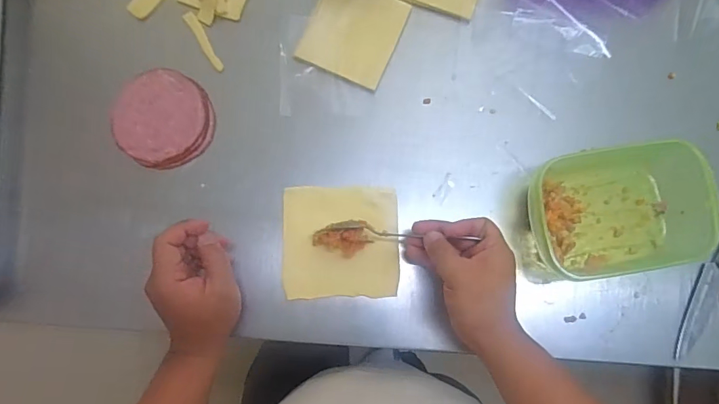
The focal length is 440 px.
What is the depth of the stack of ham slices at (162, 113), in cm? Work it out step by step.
Edges: (110, 119), (215, 119)
Actual size ≈ 11.5 cm
Size in pixels = 215 − 110 = 105 px
Distance = focal length × actual size / size in pixels = 440 × 11.5 / 105 = 48.2 cm
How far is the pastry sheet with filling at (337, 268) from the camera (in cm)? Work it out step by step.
Edges: (282, 242), (398, 243)
Actual size ≈ 12.6 cm
Size in pixels = √((398 − 282)² + (243 − 242)²) = 116 px
Distance = focal length × actual size / size in pixels = 440 × 12.6 / 116 = 47.8 cm
